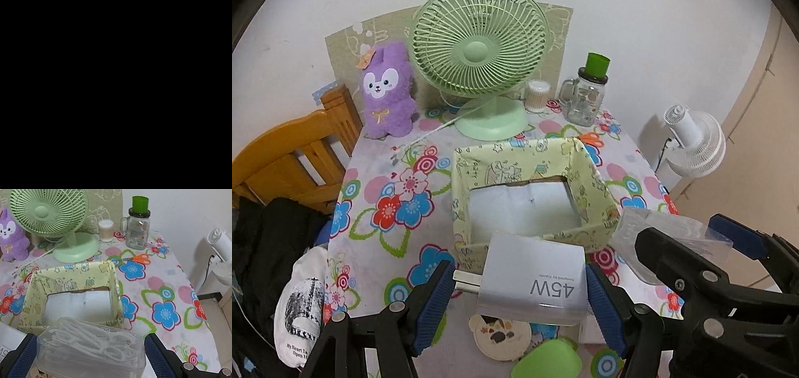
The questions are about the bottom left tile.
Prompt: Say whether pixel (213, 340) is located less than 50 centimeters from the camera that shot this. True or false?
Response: true

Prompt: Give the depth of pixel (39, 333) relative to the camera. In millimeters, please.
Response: It's 235 millimeters away.

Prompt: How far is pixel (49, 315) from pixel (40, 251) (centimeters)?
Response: Estimated: 31.2 centimeters.

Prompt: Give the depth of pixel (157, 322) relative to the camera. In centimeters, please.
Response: Estimated at 34.7 centimeters.

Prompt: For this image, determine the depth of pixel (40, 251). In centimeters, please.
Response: 52.9 centimeters.

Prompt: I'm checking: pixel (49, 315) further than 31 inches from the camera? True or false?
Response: false

